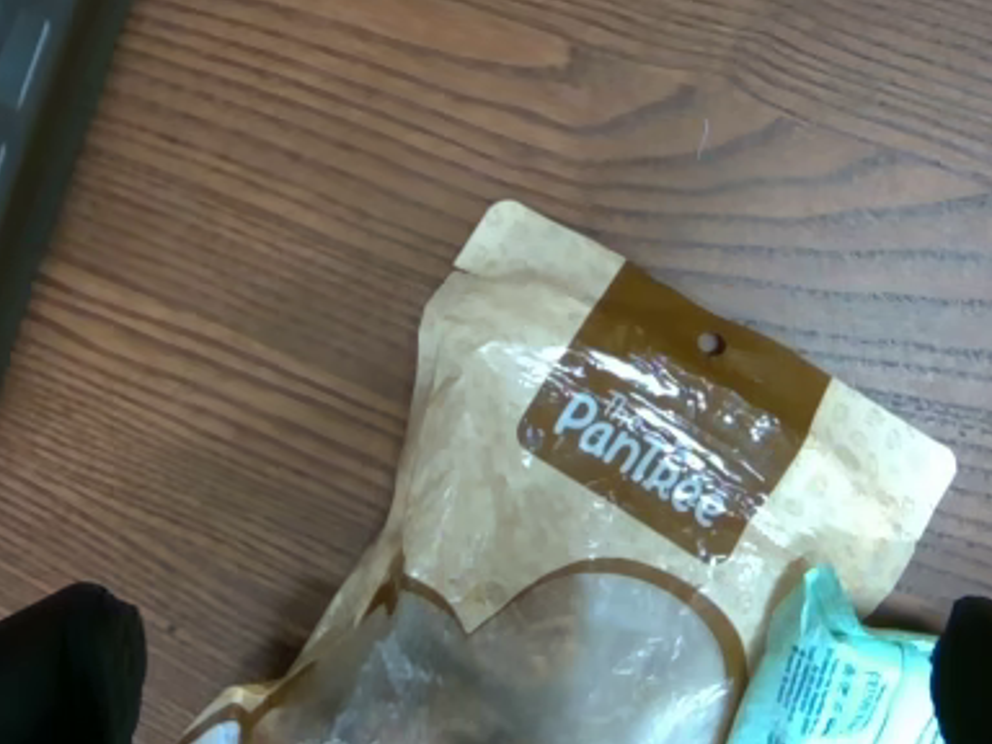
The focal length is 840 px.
Gripper needs to go left or right to reach the brown Panitee snack pouch? Answer: right
Please report the distance between the lens and the teal packet. Give it in centimeters. Roughly is fine. Answer: ~21cm
The gripper must shift which way to line up with the teal packet, left or right? Answer: right
